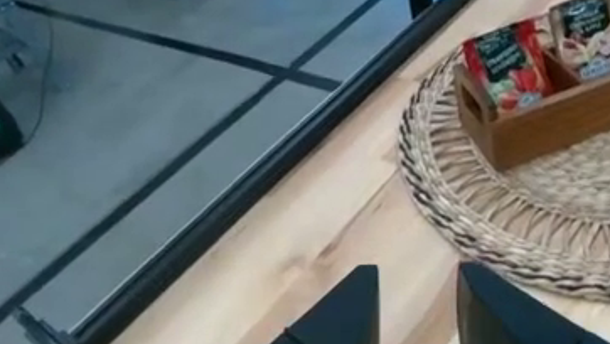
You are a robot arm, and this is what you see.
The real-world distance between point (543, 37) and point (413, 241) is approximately 20.8 cm.
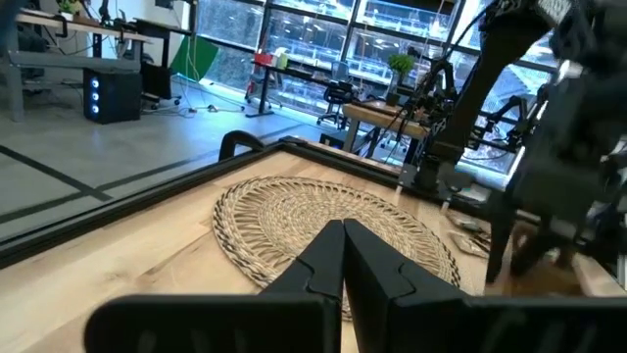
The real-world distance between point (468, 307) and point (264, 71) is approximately 485.8 cm.
